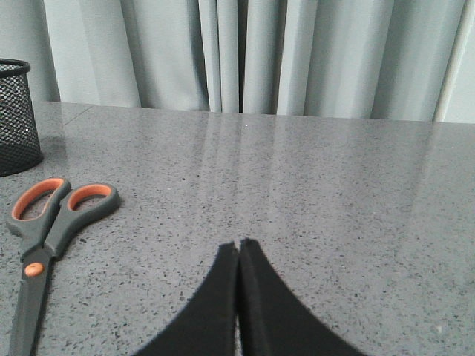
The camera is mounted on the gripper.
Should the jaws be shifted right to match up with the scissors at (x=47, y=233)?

no

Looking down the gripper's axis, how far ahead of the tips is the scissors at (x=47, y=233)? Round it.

5 in

